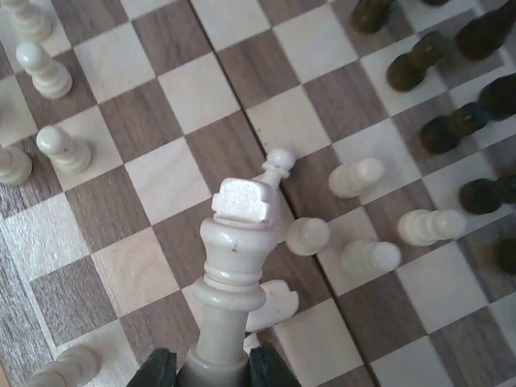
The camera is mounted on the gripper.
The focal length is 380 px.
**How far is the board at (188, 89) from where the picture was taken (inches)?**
The depth is 6.8in.

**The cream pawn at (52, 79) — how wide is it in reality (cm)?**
I'd put it at 1.3cm.

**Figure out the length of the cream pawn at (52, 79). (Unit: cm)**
Estimated 2.7cm.

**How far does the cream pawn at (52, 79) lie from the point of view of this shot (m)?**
The depth is 0.163m.

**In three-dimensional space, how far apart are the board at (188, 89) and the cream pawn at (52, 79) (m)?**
About 0.059m.

